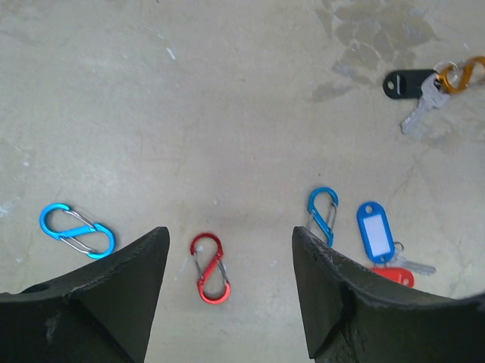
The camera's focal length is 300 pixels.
Input: To avoid the blue carabiner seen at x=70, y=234, does the gripper go right or left?
Output: right
Input: For the red carabiner clip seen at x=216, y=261 to end up at the blue carabiner, does it shift right or left?
Output: left
Input: Determine if the silver key seen at x=432, y=98 sits right or left of the red carabiner clip in the picture.
Output: right
